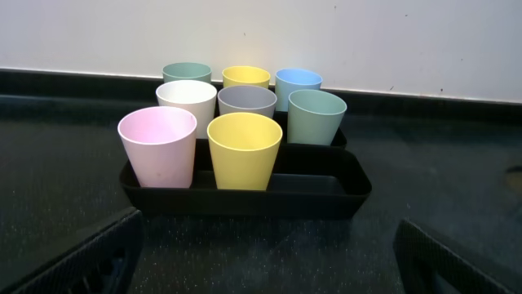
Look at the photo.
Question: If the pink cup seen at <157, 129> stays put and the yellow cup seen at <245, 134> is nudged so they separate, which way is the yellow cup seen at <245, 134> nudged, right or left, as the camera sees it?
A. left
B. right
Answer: B

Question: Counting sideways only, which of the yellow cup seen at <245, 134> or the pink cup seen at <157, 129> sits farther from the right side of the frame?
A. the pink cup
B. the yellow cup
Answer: A

